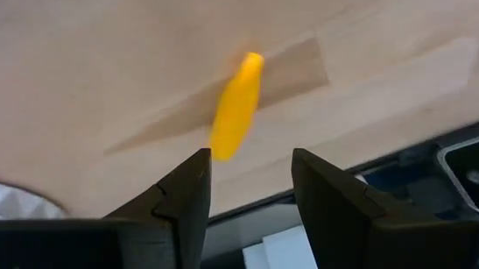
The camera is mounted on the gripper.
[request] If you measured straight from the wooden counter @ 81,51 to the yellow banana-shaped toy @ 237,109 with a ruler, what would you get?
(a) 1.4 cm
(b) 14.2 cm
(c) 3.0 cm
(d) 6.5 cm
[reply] (d) 6.5 cm
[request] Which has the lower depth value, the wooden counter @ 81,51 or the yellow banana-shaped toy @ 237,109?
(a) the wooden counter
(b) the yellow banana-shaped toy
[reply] (a) the wooden counter
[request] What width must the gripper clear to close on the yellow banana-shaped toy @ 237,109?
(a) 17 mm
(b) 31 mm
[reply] (a) 17 mm
